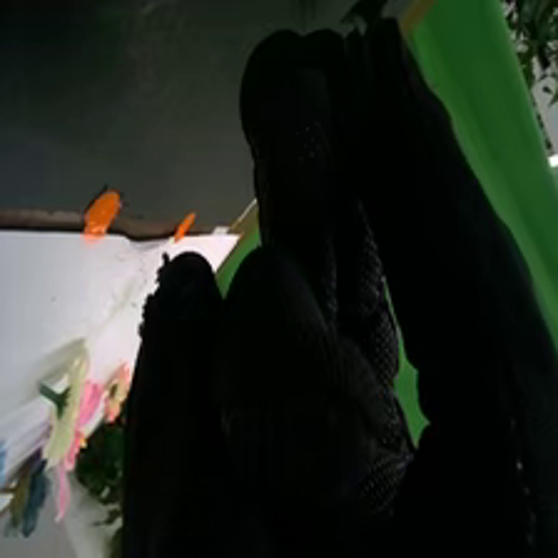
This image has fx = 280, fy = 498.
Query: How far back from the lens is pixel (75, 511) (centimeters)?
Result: 259.2 centimeters, roughly.
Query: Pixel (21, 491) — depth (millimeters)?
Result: About 262 millimeters.
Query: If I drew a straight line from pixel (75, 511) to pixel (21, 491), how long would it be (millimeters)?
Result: Approximately 3075 millimeters.
